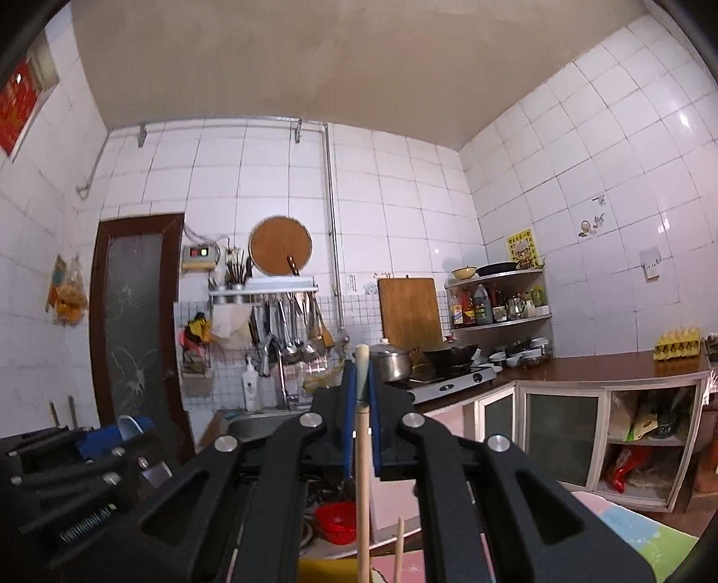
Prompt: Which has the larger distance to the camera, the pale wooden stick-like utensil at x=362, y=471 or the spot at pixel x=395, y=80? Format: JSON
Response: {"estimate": "spot at pixel x=395, y=80"}

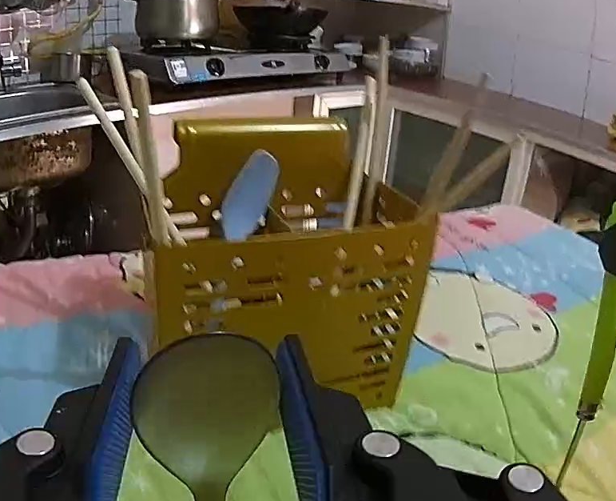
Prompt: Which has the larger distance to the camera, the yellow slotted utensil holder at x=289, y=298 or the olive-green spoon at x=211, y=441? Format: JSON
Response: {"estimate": "yellow slotted utensil holder"}

